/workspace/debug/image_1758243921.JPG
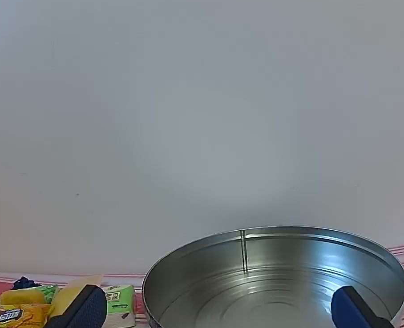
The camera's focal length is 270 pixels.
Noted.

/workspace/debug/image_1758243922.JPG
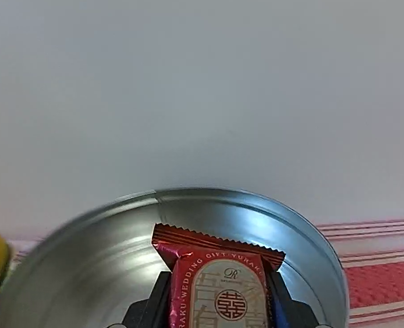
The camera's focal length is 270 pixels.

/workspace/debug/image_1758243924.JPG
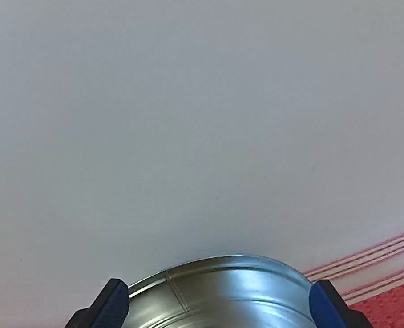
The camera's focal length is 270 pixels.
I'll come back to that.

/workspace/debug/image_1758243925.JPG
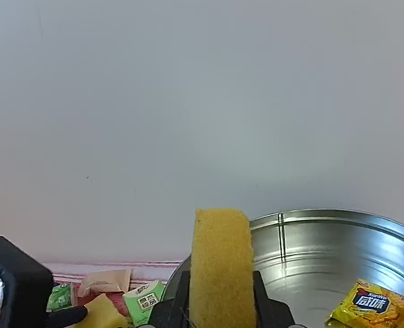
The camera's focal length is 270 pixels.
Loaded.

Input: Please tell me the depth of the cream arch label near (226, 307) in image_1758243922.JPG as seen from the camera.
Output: 8.5 cm
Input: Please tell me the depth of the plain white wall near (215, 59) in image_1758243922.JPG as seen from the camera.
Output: 27.7 cm
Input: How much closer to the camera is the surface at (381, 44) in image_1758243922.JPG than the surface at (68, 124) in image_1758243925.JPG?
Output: 13.0 cm
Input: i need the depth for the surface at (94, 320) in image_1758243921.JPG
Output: 8.5 cm
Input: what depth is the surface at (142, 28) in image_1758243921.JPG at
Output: 38.5 cm
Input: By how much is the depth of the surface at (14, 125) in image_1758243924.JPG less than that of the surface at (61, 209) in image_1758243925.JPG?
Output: 8.2 cm
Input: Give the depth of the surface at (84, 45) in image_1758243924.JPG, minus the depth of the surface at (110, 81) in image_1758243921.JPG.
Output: -9.2 cm
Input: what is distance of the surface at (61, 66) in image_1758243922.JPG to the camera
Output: 28.9 cm
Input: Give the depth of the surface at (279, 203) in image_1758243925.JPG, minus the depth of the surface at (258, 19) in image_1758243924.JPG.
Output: 6.7 cm
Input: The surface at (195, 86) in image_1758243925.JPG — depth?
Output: 32.5 cm
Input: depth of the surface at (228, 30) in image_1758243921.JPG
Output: 37.8 cm
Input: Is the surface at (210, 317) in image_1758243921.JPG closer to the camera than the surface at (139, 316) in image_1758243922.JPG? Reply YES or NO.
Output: NO
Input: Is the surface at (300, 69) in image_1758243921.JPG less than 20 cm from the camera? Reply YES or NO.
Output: NO
